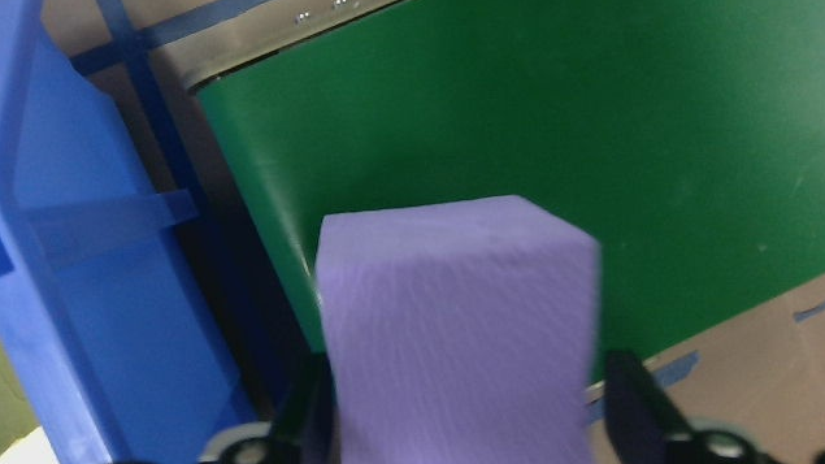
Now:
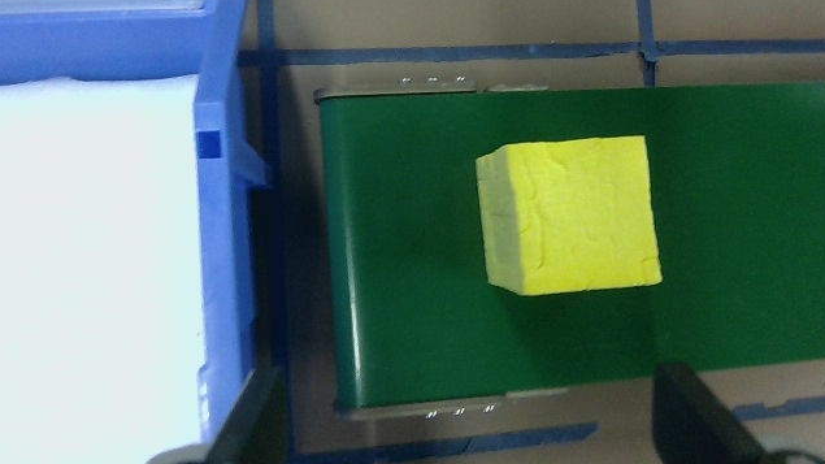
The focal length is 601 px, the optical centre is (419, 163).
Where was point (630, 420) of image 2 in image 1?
[737, 331]
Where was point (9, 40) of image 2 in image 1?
out of view
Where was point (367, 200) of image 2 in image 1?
[306, 205]
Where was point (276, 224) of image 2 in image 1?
[223, 253]
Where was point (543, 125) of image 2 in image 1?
[516, 11]
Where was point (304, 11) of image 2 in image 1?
out of view
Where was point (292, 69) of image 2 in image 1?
[166, 50]
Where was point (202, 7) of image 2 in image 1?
out of view
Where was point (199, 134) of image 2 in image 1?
out of view
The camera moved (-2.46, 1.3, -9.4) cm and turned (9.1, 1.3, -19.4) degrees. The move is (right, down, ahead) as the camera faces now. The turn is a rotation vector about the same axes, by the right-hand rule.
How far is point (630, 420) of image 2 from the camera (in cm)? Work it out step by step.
Match in image 1: (737, 331)
Lens distortion: small
Without the rotation = (737, 331) rotated by (-9.1, -1.3, 19.4) degrees = (648, 538)
Disparity in y = 538 - 420 = 118 px
Pixels from centre = 538 - 163 = 375 px
Depth = (focal length * move down - pixels from centre * move ahead) / disparity = (601 * 1.3 - 375 * (-9.4)) / 118 = (781.3 - (-3525)) / 118 = 4306.3 / 118 = 36.5 cm
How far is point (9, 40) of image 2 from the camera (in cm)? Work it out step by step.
Match in image 1: out of view, so can't triangulate
Depth by eye ≈ 29.3 cm
